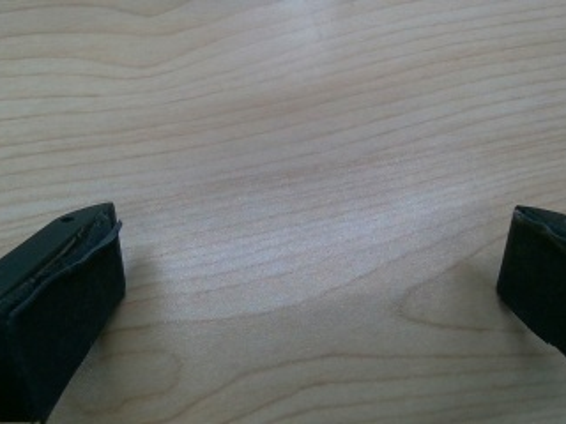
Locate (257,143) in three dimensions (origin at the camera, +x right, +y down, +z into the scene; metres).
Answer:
(-0.008, -0.022, 0.122)

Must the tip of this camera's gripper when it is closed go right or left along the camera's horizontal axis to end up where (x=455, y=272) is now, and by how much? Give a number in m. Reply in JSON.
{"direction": "right", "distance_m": 0.041}

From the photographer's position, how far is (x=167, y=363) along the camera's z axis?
0.318 feet

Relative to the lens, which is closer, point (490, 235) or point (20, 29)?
point (490, 235)

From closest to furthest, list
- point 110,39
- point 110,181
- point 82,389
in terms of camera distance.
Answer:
1. point 82,389
2. point 110,181
3. point 110,39

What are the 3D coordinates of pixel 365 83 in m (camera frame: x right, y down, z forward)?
(0.028, -0.044, 0.132)

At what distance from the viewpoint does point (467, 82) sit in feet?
0.437

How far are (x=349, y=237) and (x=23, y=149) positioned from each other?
0.346ft

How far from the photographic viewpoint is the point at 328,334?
0.101m

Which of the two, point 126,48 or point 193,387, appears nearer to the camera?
point 193,387

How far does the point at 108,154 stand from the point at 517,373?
0.130 m

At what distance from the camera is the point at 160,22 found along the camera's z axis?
140 millimetres

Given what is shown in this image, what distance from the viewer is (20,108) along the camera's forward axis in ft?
0.409

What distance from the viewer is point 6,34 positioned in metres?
0.137

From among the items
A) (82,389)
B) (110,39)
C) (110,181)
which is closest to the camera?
(82,389)

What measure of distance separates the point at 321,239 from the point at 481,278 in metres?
0.045

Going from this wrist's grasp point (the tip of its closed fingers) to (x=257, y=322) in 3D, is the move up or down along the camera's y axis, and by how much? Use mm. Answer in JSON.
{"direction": "down", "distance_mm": 27}

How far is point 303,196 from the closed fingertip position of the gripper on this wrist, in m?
0.007

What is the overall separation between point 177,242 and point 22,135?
0.065 metres

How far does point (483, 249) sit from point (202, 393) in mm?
86

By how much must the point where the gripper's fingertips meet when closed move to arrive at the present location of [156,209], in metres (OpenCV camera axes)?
(-0.044, -0.003, 0.001)

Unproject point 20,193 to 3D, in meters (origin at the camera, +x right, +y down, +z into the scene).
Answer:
(-0.080, -0.006, 0.113)

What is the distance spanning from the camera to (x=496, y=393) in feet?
0.317

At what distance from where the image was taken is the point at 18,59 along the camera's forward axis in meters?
0.133

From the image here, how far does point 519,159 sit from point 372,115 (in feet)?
0.156

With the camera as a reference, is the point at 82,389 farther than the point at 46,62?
No

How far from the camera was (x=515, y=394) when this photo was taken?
0.316ft
